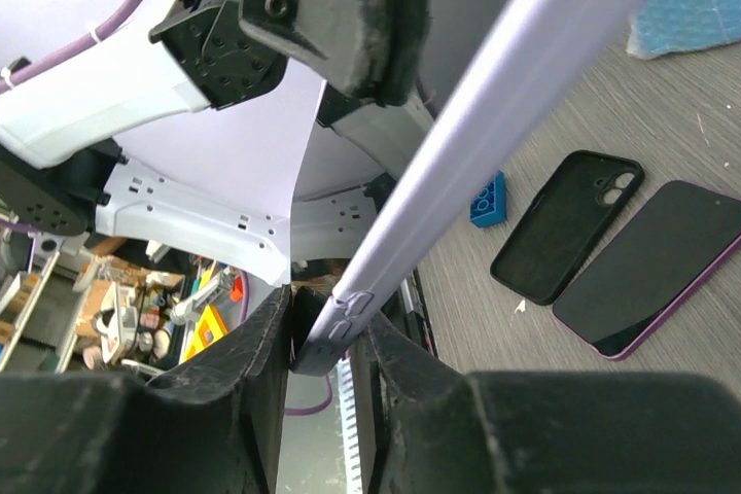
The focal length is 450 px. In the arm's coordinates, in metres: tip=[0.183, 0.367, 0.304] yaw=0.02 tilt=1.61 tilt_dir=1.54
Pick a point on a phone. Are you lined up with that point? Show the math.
Phone: pixel (691, 225)
Where the gripper would land, going straight down: (618, 476)
Error right in the picture ≈ 0.118 m
Error up in the picture ≈ 0.151 m
Picture right, in the arm's axes = (cos(yaw), sin(yaw)) = (cos(0.02), sin(0.02)) = (1.000, 0.020)
Picture up, in the arm's axes = (-sin(yaw), cos(yaw)) = (-0.020, 1.000)
Move = error right * picture right + error up * picture up = 0.118 * (1.000, 0.020) + 0.151 * (-0.020, 1.000) = (0.115, 0.153) m
Target = tip + move = (0.183, 0.367) + (0.115, 0.153) = (0.298, 0.520) m
Length of the move = sqrt(0.115^2 + 0.153^2) = 0.191 m
Lined up (within 0.02 m)? 0.191 >= 0.02, so no
